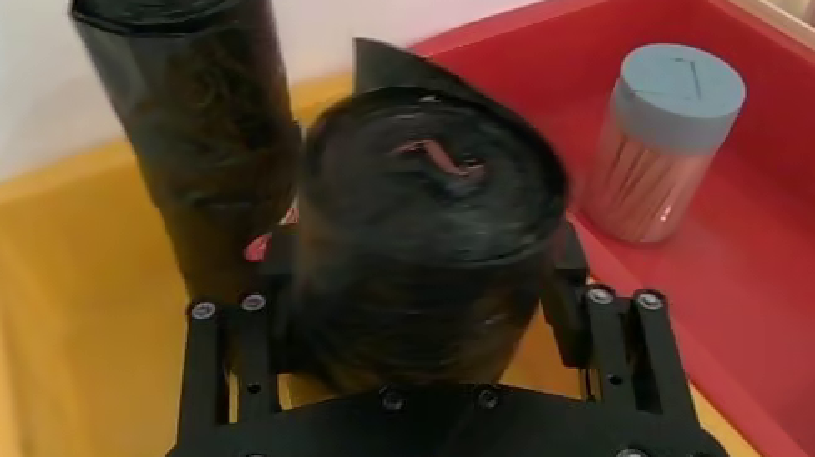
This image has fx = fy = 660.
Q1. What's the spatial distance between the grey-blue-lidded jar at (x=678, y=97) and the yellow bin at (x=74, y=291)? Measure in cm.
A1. roughly 26.4 cm

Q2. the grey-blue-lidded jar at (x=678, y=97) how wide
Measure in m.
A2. roughly 0.047 m

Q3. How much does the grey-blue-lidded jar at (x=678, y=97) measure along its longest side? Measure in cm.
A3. roughly 9.4 cm

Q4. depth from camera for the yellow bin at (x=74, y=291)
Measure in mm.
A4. roughly 273 mm

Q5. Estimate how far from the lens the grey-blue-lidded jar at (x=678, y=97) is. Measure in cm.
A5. roughly 27.1 cm

